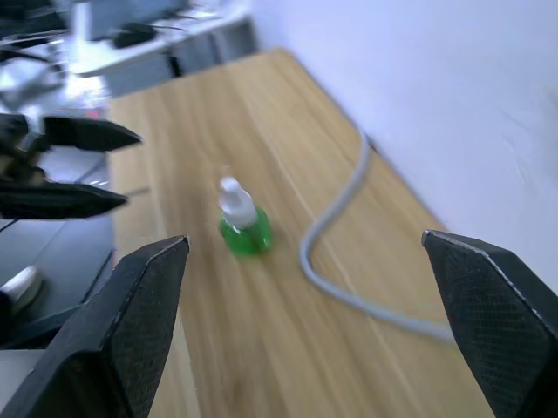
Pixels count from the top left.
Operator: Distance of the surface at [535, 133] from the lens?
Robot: In this image, the depth of the surface at [535, 133] is roughly 7.3 in.
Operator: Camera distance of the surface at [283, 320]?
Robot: The surface at [283, 320] appears at a camera distance of 10.7 in.
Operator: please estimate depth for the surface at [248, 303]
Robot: Relative to the camera, the surface at [248, 303] sits at a depth of 11.2 in.
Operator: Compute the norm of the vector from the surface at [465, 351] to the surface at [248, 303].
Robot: The direct distance between the surface at [465, 351] and the surface at [248, 303] works out to 8.6 in.
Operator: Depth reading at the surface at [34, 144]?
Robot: From the viewpoint of this photo, the surface at [34, 144] is 9.7 in away.
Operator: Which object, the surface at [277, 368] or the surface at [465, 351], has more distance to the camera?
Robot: From the camera's viewpoint, the farther of the surface at [277, 368] and the surface at [465, 351] is the surface at [277, 368].
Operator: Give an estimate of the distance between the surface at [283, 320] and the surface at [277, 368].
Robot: The surface at [283, 320] and the surface at [277, 368] sit about 1.4 in from each other.
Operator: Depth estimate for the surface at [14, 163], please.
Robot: From the viewpoint of this photo, the surface at [14, 163] is 9.0 in away.
